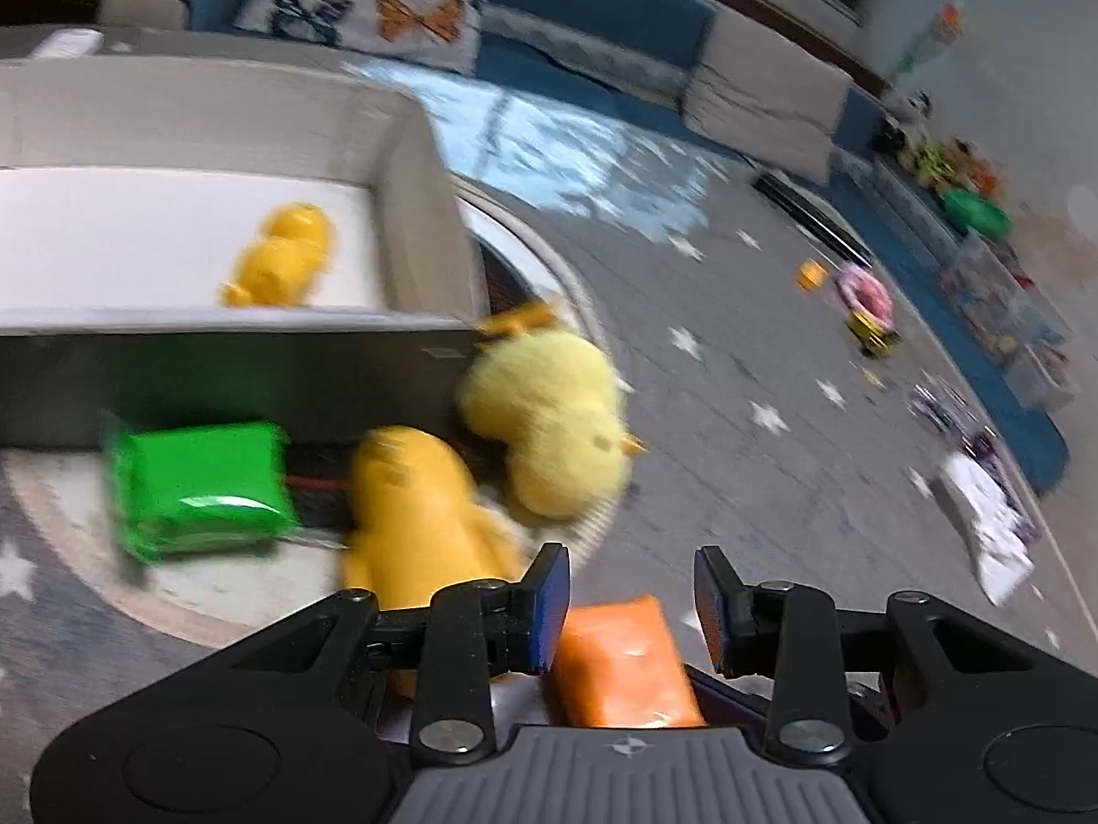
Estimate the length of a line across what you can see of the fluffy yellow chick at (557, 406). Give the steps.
Real size ≈ 5.6 cm
Endpoints: (501, 443), (614, 370)
Size in pixels = √((614 - 501)² + (443 - 370)²) = 135 px
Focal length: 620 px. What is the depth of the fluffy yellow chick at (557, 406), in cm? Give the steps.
Distance = focal length · real size / size in pixels = 620 · 5.6 / 135 = 25.7 cm
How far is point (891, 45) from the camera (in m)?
2.283
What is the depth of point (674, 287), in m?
0.415
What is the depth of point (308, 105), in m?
0.268
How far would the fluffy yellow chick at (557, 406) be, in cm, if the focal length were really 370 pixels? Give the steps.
Distance = focal length · real size / size in pixels = 370 · 5.6 / 135 = 15.3 cm
